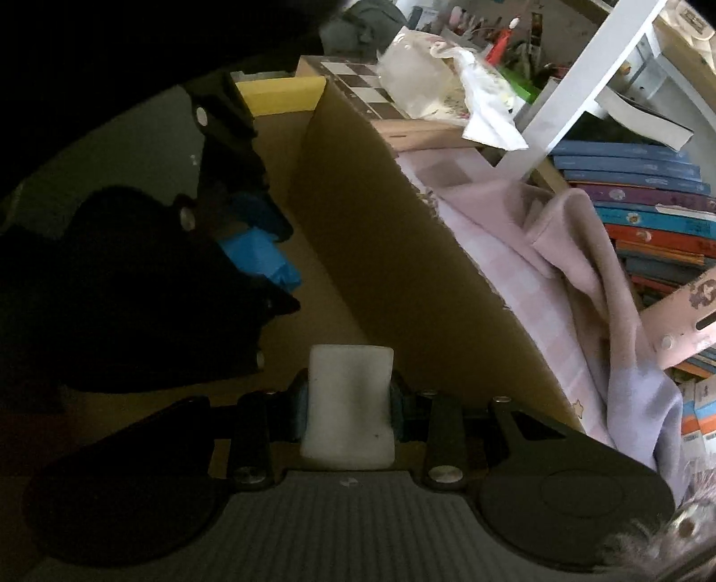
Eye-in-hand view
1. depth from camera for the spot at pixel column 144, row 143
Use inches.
2.6 in
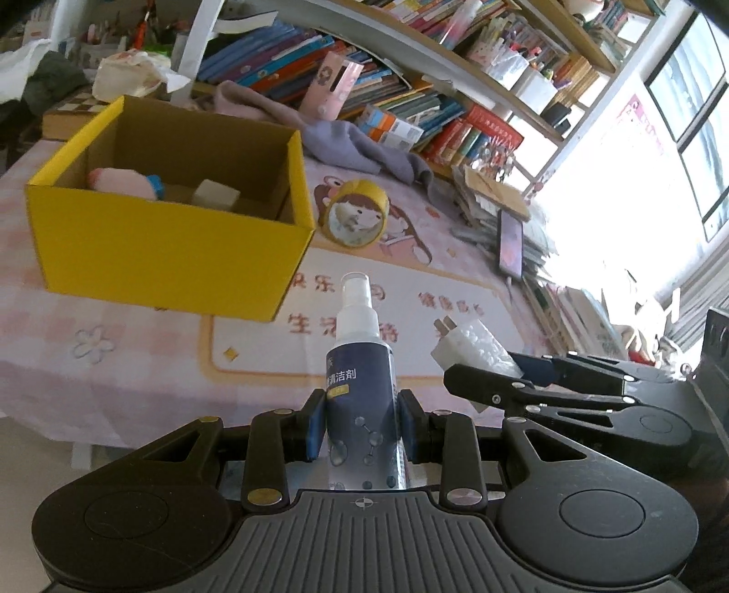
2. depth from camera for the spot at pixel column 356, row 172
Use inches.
26.1 in
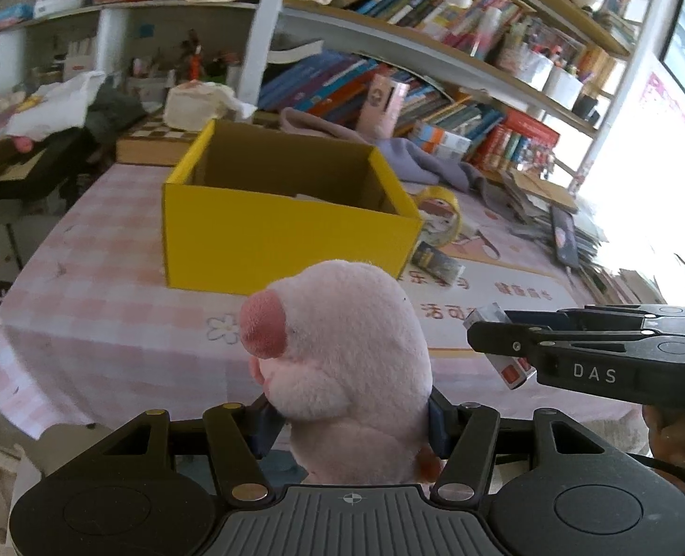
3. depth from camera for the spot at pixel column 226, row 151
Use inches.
17.7 in
